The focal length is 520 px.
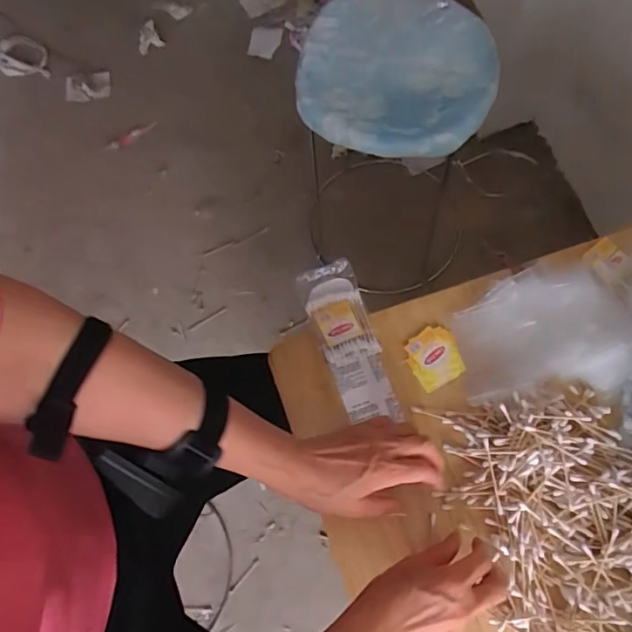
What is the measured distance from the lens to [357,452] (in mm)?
424

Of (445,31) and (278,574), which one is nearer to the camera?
(445,31)

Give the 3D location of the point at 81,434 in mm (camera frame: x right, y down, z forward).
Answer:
(-157, 83, 361)

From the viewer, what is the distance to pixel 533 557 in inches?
17.32

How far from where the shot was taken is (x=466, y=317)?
0.547 m

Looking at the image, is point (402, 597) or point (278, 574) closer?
point (402, 597)

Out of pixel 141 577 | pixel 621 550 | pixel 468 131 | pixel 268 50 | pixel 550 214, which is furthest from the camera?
pixel 268 50

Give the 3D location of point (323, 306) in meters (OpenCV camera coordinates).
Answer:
(0.011, -0.007, 0.569)

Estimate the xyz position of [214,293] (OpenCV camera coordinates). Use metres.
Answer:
(-0.207, -0.040, 1.128)

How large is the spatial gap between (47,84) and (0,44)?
14.1cm

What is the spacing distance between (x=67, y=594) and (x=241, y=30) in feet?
4.811

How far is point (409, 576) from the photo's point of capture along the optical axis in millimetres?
388

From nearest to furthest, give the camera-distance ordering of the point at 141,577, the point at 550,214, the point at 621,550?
1. the point at 621,550
2. the point at 141,577
3. the point at 550,214

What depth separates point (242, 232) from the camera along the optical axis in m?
1.207

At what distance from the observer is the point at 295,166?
1249 mm

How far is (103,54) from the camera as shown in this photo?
55.24 inches

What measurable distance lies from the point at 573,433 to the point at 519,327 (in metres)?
0.121

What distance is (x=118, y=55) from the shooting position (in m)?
1.394

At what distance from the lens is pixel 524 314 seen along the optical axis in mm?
533

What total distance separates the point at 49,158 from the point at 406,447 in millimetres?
1194

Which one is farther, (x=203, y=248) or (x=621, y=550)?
(x=203, y=248)

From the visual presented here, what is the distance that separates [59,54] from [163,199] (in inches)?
19.05

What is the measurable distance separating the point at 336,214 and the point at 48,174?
668mm
